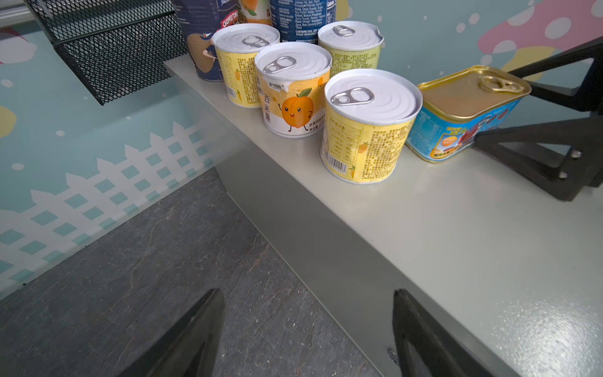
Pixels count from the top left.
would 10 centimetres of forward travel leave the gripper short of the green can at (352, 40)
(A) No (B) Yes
B
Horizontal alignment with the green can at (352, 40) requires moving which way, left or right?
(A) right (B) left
A
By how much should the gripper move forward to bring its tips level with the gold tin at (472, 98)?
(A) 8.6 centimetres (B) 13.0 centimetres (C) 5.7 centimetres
B
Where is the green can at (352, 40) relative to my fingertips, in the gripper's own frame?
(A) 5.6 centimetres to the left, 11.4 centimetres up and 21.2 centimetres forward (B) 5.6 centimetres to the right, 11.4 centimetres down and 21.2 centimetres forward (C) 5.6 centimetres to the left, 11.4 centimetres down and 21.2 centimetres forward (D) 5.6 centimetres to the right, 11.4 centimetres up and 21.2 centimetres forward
D
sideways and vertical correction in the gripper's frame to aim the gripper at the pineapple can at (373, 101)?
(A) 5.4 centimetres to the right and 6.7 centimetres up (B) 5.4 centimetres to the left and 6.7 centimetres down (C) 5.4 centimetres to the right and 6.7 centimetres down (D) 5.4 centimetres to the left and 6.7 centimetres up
A
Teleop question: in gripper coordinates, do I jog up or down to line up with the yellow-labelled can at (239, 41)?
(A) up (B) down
A
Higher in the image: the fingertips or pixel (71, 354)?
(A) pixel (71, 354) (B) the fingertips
B
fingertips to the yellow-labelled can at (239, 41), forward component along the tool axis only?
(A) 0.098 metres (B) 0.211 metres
B
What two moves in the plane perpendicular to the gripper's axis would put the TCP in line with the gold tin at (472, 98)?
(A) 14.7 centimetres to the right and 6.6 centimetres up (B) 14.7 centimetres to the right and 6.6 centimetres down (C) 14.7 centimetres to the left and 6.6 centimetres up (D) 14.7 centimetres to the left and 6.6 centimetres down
A
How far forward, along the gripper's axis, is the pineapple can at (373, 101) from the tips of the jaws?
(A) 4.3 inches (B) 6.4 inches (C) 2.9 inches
A
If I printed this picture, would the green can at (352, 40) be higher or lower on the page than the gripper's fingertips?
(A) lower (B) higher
B
